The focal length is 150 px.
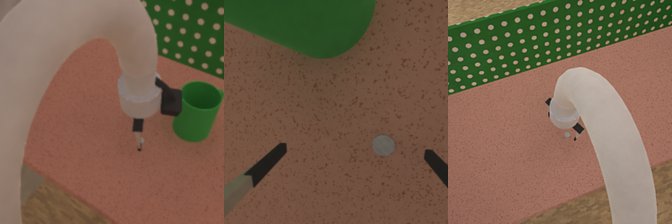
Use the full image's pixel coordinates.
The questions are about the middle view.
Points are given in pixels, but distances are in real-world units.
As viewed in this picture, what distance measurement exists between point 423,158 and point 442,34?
0.10 m

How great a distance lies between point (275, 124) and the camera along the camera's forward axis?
0.17 metres

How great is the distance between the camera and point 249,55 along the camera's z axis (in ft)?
0.54

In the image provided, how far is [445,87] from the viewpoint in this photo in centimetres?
11.0

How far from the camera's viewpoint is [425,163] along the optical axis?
0.12 meters

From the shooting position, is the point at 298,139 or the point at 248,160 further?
the point at 248,160

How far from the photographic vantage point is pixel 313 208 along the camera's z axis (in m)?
0.17

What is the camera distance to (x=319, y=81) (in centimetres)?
14.4

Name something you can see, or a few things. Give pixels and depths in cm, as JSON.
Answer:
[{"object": "coin", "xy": [383, 145], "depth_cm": 13.1}]

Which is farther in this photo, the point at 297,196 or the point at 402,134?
the point at 297,196

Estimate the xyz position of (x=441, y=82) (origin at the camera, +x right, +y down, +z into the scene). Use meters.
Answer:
(0.082, -0.023, 0.111)

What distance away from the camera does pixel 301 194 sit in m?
0.17

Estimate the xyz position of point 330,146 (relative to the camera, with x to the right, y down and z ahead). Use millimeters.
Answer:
(-5, 34, 150)

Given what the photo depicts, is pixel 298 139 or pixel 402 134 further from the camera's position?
pixel 298 139

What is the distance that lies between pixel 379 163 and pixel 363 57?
9.6 cm

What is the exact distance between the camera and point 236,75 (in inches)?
6.88

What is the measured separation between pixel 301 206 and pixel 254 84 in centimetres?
14.4

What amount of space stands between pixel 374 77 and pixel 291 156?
11.9 cm
